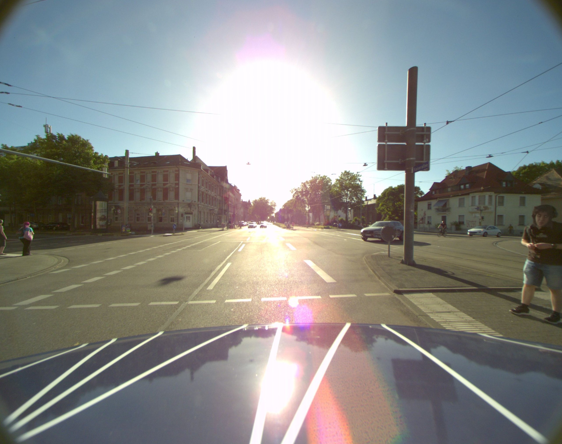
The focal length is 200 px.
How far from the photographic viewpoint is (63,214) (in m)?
41.3

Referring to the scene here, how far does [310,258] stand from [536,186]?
2462 inches

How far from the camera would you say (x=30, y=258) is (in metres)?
9.36

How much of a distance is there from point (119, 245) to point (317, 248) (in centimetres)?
1333

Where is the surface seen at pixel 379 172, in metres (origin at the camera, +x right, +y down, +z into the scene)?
(3.32, -1.66, 6.74)

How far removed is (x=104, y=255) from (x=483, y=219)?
5055cm

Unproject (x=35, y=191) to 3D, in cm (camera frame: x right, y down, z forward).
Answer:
(-2850, -351, 2315)

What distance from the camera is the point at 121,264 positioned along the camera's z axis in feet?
26.3

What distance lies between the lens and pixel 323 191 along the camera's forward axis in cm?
7930

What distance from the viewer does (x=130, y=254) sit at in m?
10.4

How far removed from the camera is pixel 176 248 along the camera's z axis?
12.4 metres

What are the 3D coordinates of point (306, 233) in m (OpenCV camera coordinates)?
(3.19, 1.40, 25.07)

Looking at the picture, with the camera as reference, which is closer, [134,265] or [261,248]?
[134,265]

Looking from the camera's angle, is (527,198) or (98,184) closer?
(98,184)

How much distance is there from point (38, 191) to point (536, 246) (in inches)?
1519

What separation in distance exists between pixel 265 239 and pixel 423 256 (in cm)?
1193

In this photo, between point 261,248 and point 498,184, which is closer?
point 261,248

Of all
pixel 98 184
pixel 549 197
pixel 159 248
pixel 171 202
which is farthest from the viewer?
pixel 549 197

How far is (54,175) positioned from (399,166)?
113 ft

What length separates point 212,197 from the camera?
4630 cm

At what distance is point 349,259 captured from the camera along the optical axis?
816cm

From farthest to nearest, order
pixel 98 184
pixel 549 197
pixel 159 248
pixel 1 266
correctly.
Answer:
pixel 549 197 → pixel 98 184 → pixel 159 248 → pixel 1 266

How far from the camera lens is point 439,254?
9.78 metres
